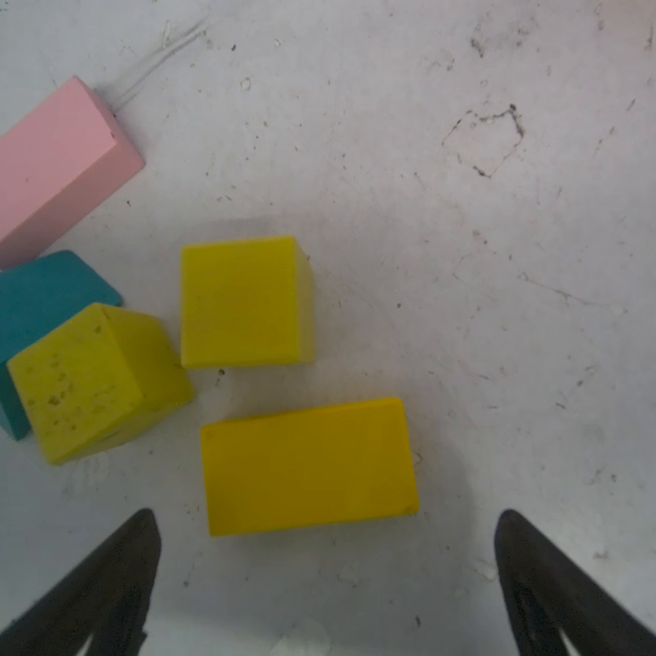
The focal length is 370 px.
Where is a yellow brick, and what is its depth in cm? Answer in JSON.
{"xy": [308, 468], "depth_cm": 10.0}
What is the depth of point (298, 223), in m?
0.123
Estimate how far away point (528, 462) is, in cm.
10.8
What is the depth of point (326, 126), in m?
0.125
